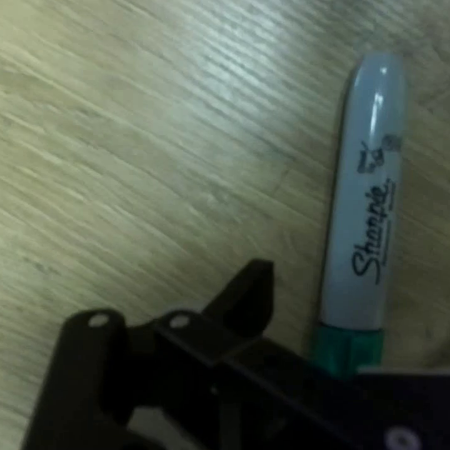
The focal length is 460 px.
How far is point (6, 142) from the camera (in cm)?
14.7
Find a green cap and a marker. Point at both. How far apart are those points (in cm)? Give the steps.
Green cap: at (349, 344), depth ≈ 14.8 cm
Marker: at (365, 210), depth ≈ 14.6 cm
Offset in the image plane ≈ 4.4 cm
Depth offset = 14.8 - 14.6 = 0.2 cm
Total distance = √(offset in the image plane² + depth offset²) = √(4.4² + 0.2²) = 4.4 cm
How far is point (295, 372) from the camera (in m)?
0.09
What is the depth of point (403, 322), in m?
0.16
